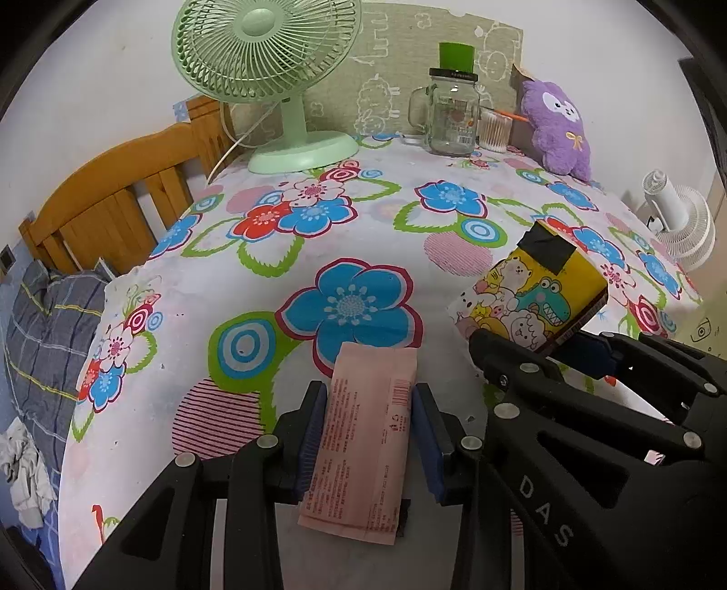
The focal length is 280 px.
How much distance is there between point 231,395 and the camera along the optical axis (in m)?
0.132

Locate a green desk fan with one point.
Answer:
(282,82)

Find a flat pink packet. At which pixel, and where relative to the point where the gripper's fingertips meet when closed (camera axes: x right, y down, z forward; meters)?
[364,436], offset (-0.001, 0.013, -0.025)

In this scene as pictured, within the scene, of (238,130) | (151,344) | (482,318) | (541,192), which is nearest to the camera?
(482,318)

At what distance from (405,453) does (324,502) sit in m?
0.037

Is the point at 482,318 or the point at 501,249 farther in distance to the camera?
the point at 501,249

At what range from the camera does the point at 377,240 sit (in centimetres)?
21.4

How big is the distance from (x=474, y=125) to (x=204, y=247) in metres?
0.396

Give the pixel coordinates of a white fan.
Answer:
(682, 223)

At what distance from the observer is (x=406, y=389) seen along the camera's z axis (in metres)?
0.120

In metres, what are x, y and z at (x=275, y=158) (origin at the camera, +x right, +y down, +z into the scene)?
(-0.127, -0.220, 0.328)

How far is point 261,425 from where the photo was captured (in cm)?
12.3

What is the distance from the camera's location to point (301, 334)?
0.157 m

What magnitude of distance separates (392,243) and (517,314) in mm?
122

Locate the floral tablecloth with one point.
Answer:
[318, 236]

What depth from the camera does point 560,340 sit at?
9.8cm

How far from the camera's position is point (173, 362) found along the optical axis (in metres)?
0.145

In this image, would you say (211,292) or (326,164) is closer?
(211,292)

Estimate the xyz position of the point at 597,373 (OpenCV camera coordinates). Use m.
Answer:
(0.105, 0.026, 0.094)

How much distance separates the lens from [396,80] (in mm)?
367

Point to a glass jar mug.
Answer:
[450,114]

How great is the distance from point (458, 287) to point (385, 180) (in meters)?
0.181
